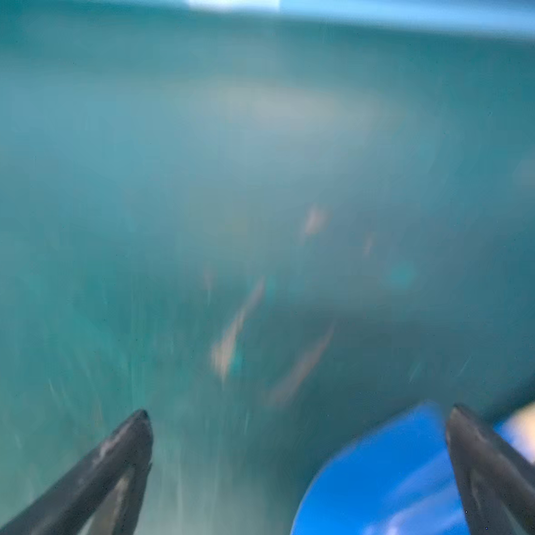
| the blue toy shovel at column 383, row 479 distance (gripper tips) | 75 mm |
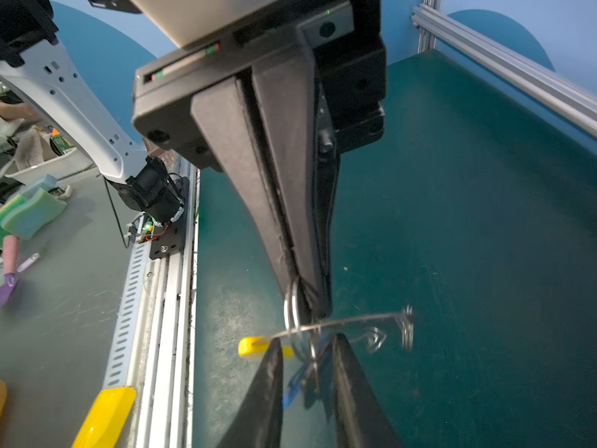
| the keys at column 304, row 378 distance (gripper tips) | 18 mm |
